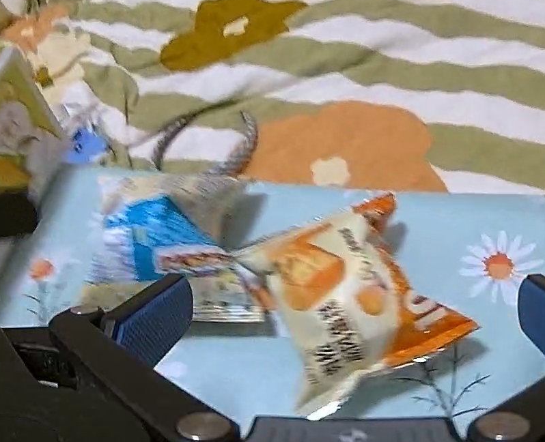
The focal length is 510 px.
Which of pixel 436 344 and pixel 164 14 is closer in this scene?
pixel 436 344

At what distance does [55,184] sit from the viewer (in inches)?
17.07

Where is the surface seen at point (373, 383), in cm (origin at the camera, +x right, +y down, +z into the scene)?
(5.5, 9.4, 27.6)

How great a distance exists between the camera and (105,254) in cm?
28.7

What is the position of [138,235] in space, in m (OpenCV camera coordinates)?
(-0.077, 0.009, 0.286)

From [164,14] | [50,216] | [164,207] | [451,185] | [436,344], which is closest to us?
[436,344]

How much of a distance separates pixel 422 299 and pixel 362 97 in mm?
473

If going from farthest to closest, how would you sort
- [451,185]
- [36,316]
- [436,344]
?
[451,185]
[36,316]
[436,344]

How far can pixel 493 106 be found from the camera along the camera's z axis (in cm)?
60.5

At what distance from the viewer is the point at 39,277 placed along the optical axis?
37.6cm

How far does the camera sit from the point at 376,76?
0.693 metres

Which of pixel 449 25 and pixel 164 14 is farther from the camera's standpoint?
pixel 164 14

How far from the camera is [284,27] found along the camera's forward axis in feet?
2.563

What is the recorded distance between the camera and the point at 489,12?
708mm

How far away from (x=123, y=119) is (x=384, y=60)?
1.325ft

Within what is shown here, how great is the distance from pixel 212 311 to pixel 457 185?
363 mm

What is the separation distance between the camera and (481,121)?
1.952 ft

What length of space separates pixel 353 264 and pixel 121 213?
0.139m

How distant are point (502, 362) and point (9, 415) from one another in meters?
0.266

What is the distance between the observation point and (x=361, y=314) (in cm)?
24.6

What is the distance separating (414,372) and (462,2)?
0.678 meters

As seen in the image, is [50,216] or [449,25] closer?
[50,216]

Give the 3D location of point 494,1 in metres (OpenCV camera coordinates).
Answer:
(0.357, -0.356, 0.716)
